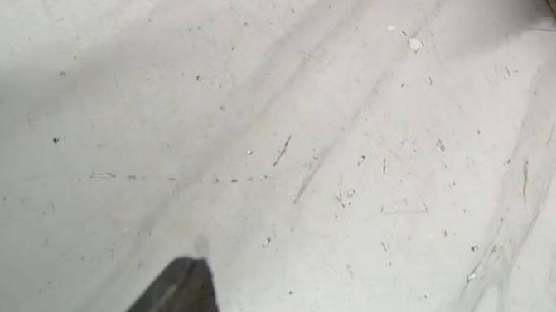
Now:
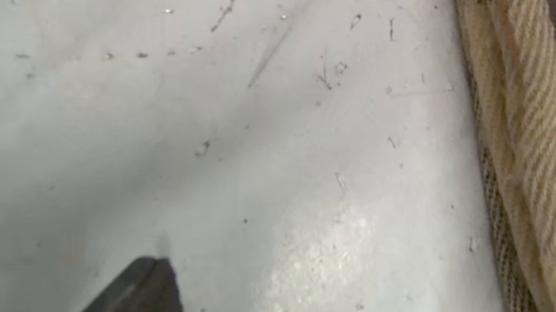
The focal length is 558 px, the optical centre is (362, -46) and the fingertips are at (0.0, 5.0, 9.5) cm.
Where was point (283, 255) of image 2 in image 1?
out of view
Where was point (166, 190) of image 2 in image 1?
[245, 268]
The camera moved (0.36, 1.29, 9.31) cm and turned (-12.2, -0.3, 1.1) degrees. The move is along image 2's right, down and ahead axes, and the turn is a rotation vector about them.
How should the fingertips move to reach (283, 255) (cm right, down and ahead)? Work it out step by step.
In image 1: out of view, so can't triangulate
Depth ≈ 13.1 cm
Right of the camera ≈ -1.9 cm
Down from the camera ≈ 6.6 cm
From the fingertips = (right, down, depth) - fingertips = (-1.9, 6.6, 13.1) - (0.0, 5.0, 9.5) = (-1.9, 1.6, 3.6) cm
Would closing now pinch that exact spot? no
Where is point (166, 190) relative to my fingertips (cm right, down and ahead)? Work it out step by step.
In image 1: (245, 268)
Lens distortion: small
With the camera's turn undone = (245, 268) rotated by (12.2, 0.3, -1.1) degrees = (263, 128)
Shift in x = 263 - 166 = 97 px
Pixels from centre = 263 - 362 = -99 px
Depth = (focal length * move right - pixels from centre * move ahead) / shift = (558 * 0.36 - (-99) * 9.31) / 97 = (200.88 - (-921.69)) / 97 = 1122.57 / 97 = 11.6 cm
Right of the camera ≈ -4.0 cm
Down from the camera ≈ 4.6 cm
From the fingertips = (right, down, depth) - fingertips = (-4.0, 4.6, 11.6) - (0.0, 5.0, 9.5) = (-4.0, -0.4, 2.1) cm
Would closing now pinch that exact spot? no
